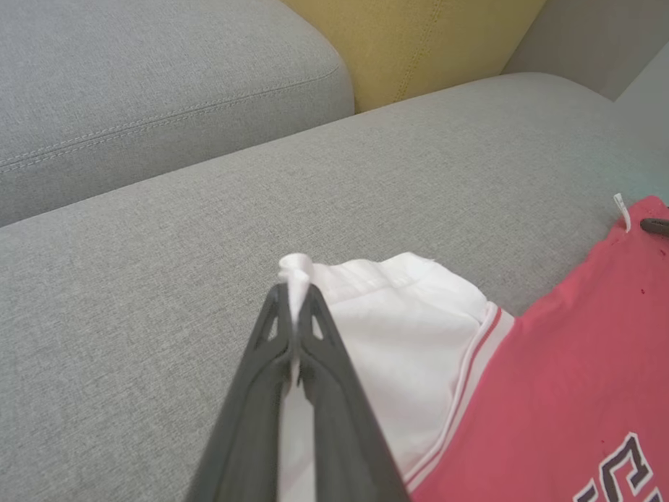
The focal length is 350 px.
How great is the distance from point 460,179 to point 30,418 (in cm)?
33.1

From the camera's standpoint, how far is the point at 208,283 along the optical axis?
203mm

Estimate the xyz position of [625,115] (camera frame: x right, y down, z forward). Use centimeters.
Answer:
(39.1, -18.3, 51.3)

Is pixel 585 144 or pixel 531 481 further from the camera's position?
pixel 585 144

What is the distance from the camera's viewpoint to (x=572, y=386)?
20.6 centimetres

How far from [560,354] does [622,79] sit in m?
0.61

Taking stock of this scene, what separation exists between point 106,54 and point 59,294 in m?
0.29

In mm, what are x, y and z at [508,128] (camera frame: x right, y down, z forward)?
(183, -129, 398)

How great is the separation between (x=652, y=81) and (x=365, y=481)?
1.02m

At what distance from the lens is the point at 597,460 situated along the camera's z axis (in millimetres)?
191

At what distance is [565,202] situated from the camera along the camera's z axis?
0.33 meters

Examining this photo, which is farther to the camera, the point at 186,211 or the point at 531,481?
the point at 186,211

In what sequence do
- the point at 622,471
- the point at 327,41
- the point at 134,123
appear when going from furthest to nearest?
the point at 327,41, the point at 134,123, the point at 622,471

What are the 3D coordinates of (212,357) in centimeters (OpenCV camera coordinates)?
(-6.3, 5.5, 17.6)

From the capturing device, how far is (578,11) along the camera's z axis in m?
0.60

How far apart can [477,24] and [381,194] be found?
15.07 inches

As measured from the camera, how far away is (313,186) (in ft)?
0.91

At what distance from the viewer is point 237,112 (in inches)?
15.67

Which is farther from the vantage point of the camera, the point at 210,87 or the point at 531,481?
the point at 210,87

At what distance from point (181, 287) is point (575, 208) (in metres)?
0.33

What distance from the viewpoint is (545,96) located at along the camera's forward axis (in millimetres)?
491

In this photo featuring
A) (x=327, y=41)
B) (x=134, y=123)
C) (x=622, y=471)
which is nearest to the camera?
(x=622, y=471)

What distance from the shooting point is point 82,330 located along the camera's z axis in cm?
17.1
